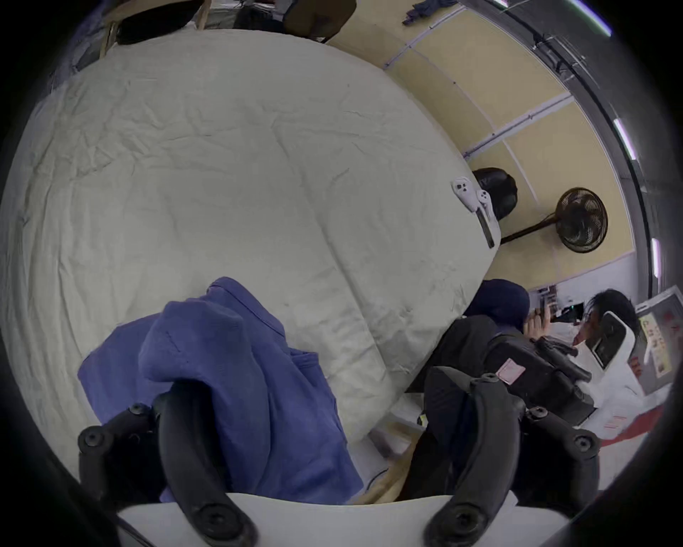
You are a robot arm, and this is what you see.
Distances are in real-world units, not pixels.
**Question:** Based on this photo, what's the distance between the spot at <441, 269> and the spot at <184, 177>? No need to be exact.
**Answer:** Approx. 42 cm.

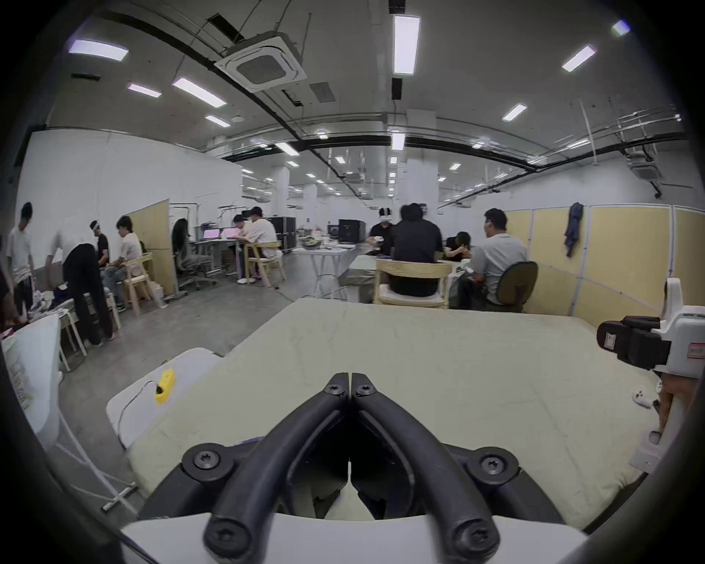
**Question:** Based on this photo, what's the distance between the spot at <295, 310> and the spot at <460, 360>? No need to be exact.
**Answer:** Approx. 77 cm.

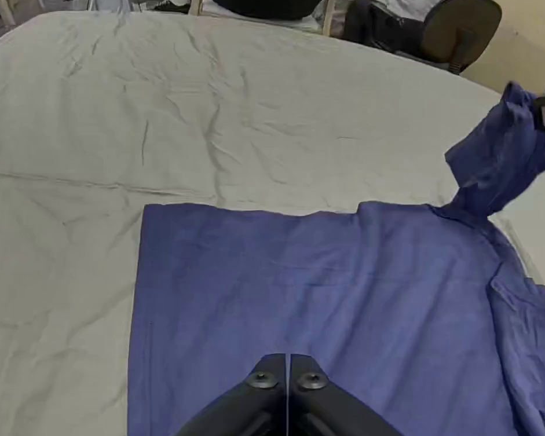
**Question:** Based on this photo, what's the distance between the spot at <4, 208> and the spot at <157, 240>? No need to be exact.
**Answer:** Approx. 18 cm.

